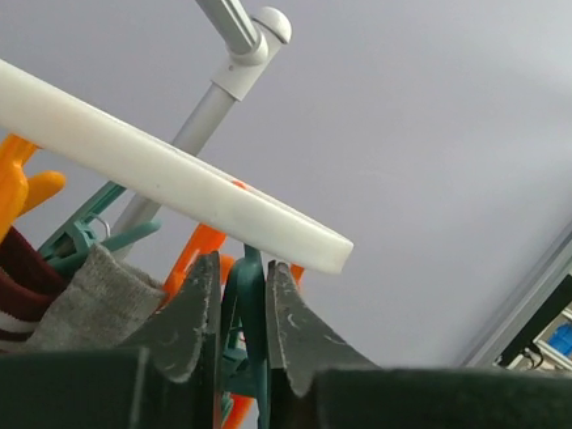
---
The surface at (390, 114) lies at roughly 60.8 centimetres from the camera.
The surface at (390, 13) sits 56.2 centimetres from the camera.
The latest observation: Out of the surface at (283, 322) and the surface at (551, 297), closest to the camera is the surface at (283, 322).
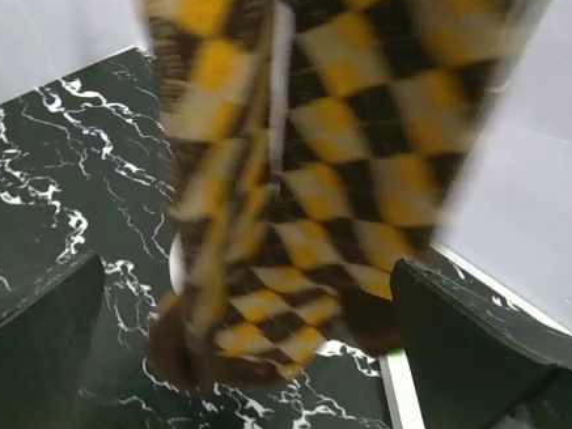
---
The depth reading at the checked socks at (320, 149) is 17.4 centimetres.
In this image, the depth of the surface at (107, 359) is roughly 41.7 centimetres.
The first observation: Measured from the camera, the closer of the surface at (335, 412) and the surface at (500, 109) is the surface at (335, 412).
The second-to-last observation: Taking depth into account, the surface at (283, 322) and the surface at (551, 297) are 95.8 centimetres apart.
